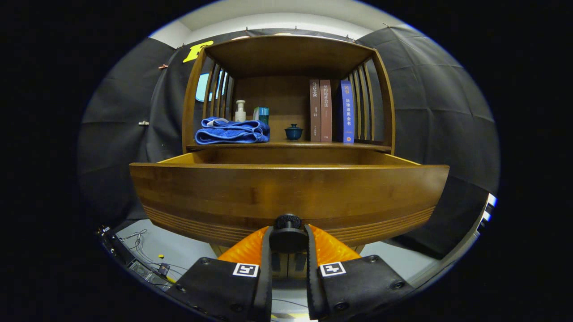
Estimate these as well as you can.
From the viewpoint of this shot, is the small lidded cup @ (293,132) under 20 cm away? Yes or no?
no
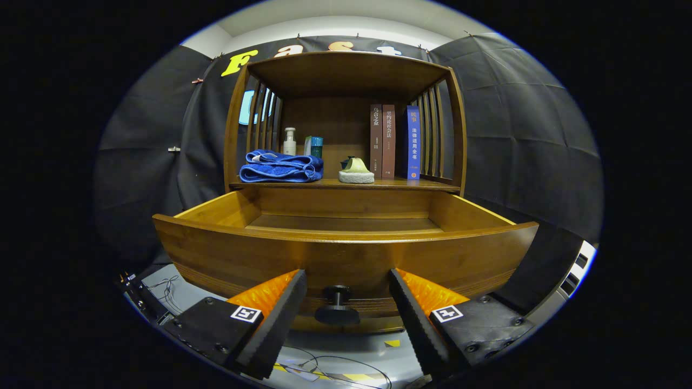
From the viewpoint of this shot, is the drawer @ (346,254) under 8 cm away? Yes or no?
no
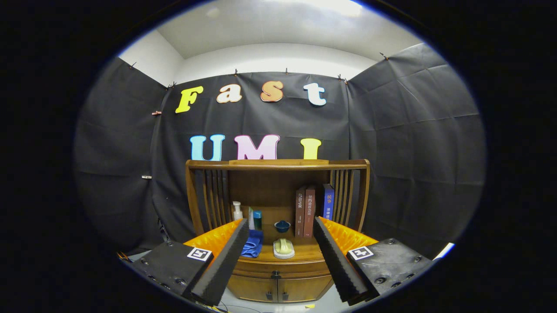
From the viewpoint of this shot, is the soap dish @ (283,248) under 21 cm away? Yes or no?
no
